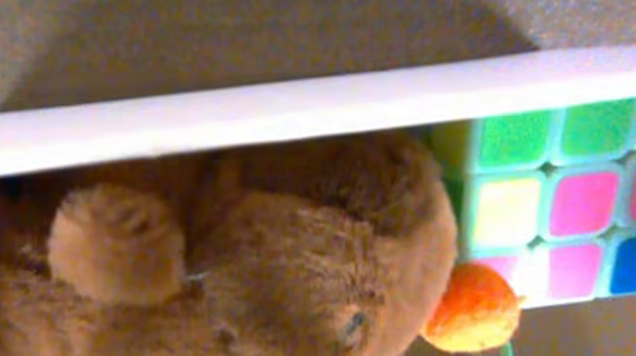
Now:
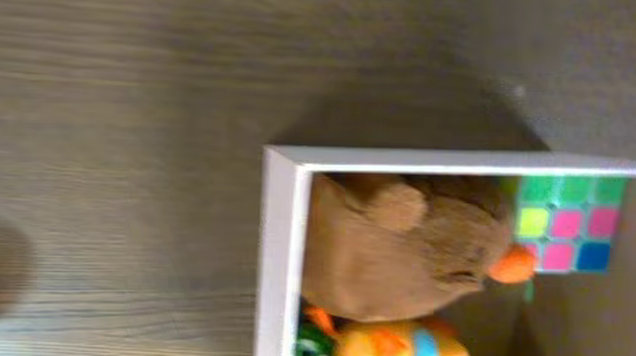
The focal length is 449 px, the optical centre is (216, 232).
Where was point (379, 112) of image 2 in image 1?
[189, 13]
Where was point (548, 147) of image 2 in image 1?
[532, 44]
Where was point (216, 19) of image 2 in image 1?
out of view
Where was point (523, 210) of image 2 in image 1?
[485, 189]
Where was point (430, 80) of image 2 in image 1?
out of view
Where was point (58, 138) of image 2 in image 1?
out of view
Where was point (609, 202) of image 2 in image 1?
out of view
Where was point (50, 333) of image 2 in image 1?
out of view
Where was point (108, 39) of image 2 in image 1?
out of view
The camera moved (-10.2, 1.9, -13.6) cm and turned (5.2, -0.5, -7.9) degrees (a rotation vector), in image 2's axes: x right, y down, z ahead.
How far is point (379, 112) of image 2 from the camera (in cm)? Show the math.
Match in image 1: (189, 13)
Lens distortion: small
Without the rotation = (189, 13) rotated by (-5.2, 0.5, 7.9) degrees = (220, 60)
Disparity in x = 220 - 379 = -159 px
Pixels from centre = 220 - 216 = 4 px
Depth = (focal length * move right - pixels from centre * move ahead) / disparity = (449 * (-10.2) - 4 * (-13.6)) / (-159) = (-4579.8 - (-54.4)) / (-159) = -4525.4 / (-159) = 28.5 cm
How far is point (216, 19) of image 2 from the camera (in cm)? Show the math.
Match in image 1: out of view, so can't triangulate
Depth: about 27.0 cm
